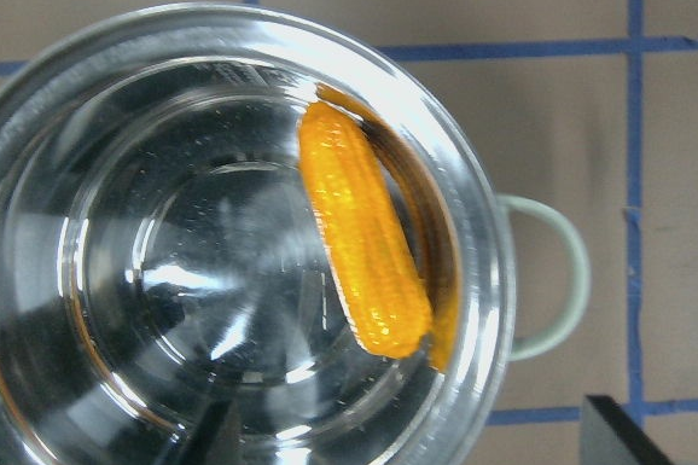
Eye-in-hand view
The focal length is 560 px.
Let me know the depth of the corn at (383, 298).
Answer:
The depth is 26.4 cm.
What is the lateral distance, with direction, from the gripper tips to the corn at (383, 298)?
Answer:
My estimate is 0.3 cm to the left.
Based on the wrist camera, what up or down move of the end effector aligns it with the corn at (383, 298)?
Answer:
You need 0.6 cm up.
